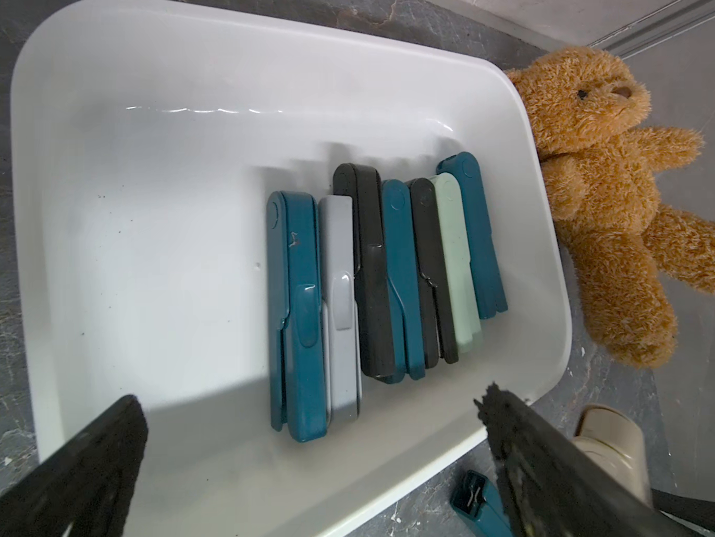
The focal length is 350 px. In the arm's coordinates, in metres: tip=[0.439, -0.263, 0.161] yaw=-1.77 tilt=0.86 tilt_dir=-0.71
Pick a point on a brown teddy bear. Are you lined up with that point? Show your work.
Brown teddy bear: pixel (625, 236)
Spot straight below the gripper: (206, 364)
Error right in the picture ≈ 0.392 m
Error up in the picture ≈ 0.100 m
Picture right, in the arm's axes = (cos(yaw), sin(yaw)) = (cos(-1.77), sin(-1.77)) = (-0.198, -0.980)
Picture up, in the arm's axes = (-sin(yaw), cos(yaw)) = (0.980, -0.198)
Move = error right × picture right + error up × picture up = 0.392 × (-0.198, -0.980) + 0.100 × (0.980, -0.198) = (0.020, -0.404) m
Target = tip + move = (0.439, -0.263) + (0.020, -0.404) = (0.459, -0.667) m
Length of the move = √(0.020² + (-0.404)²) = 0.404 m
Lined up (within 0.02 m)? 0.404 ≥ 0.02, so no
